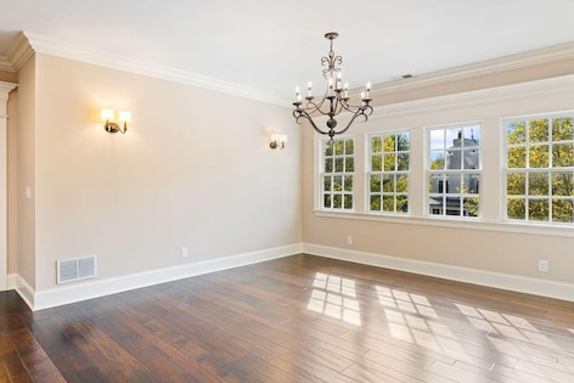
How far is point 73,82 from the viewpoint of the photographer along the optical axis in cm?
378

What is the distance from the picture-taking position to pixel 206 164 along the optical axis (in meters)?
5.16

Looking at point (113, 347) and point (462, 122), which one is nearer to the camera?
point (113, 347)

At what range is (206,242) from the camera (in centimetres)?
518

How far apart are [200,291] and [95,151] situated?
208 cm

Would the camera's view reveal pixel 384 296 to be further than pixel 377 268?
No

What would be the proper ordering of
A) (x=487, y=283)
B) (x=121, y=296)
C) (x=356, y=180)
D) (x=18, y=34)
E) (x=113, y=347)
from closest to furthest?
(x=113, y=347), (x=18, y=34), (x=121, y=296), (x=487, y=283), (x=356, y=180)

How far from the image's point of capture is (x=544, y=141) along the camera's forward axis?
4.61m

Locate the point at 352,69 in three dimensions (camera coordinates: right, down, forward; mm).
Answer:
(851, -1642, 4902)

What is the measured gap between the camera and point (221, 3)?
2966 millimetres

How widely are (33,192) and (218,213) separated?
2447 mm

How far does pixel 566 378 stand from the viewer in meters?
2.69

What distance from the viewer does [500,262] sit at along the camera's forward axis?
4807 millimetres

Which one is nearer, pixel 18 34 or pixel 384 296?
pixel 18 34

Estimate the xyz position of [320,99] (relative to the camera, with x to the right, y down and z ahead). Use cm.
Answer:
(55, -162, 632)

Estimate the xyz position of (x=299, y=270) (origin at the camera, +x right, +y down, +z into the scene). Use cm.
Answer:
(16, 118, 545)

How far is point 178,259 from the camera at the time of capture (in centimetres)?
482

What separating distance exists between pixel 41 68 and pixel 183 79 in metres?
1.72

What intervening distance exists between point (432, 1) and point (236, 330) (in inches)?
131

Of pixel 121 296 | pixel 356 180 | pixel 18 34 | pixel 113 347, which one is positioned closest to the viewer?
pixel 113 347

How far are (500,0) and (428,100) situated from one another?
2143 mm

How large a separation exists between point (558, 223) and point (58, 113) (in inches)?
229

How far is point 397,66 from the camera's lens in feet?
15.8
